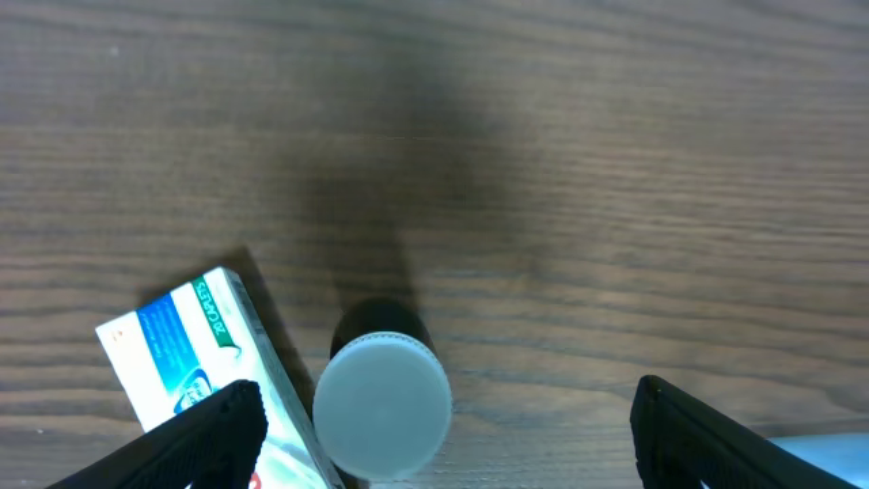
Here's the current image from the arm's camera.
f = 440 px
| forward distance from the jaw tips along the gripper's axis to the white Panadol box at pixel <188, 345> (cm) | 6 |
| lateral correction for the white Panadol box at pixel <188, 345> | left |
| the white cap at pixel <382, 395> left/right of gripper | left |
